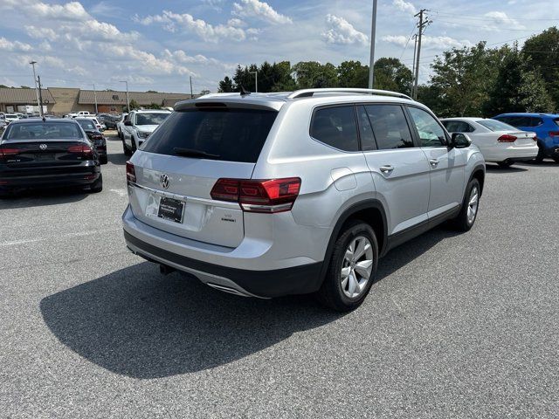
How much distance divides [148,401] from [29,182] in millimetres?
6369

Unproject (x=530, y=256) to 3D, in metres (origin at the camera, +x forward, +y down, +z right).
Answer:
(5.05, 0.56, 3.02)

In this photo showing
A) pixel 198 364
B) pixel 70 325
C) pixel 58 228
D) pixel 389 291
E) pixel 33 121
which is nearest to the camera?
pixel 198 364

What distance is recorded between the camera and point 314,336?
3217mm

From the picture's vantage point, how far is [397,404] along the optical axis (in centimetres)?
246

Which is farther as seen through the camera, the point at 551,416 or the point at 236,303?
the point at 236,303

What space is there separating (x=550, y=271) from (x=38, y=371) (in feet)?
16.1

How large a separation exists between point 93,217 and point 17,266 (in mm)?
2189

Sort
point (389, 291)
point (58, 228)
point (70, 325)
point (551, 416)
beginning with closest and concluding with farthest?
point (551, 416), point (70, 325), point (389, 291), point (58, 228)

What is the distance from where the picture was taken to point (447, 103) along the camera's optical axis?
4212 centimetres

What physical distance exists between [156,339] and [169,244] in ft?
2.35

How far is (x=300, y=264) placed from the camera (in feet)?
9.80

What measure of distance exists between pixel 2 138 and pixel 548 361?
8915mm

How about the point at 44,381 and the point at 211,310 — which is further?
the point at 211,310

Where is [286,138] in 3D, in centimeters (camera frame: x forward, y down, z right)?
(299, -51, 5)

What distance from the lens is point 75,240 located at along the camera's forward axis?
551 centimetres

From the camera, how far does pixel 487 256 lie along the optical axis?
5039 millimetres

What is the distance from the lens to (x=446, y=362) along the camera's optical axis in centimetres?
287

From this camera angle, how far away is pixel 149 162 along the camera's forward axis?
3461mm

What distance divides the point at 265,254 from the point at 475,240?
12.9 ft

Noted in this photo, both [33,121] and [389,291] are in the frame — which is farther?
[33,121]

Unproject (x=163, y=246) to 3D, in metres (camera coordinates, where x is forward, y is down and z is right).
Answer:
(3.22, 0.29, -0.89)

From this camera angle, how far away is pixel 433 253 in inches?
202
